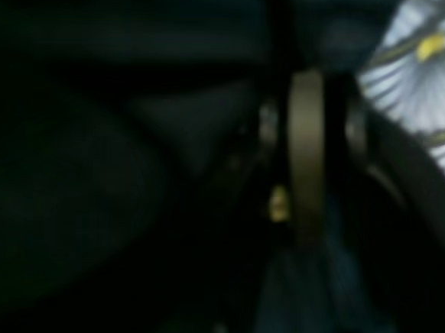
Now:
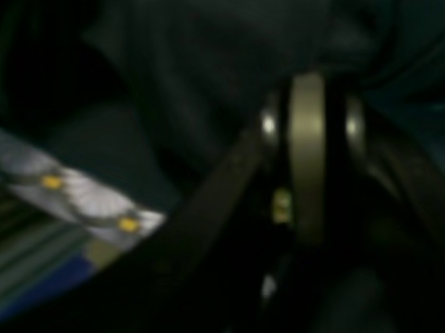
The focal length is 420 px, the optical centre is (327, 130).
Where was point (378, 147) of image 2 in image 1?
on the gripper
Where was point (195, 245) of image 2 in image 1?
on the gripper
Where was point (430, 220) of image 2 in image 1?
on the gripper
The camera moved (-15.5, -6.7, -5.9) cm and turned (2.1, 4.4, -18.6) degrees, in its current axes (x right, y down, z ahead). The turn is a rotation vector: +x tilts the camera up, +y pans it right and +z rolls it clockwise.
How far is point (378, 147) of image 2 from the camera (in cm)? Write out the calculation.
Same point in image 1: it moves with the camera, so can't triangulate
Depth ≈ 8.6 cm
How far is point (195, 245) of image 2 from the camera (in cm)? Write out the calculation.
Same point in image 1: it moves with the camera, so can't triangulate
Depth ≈ 6.3 cm
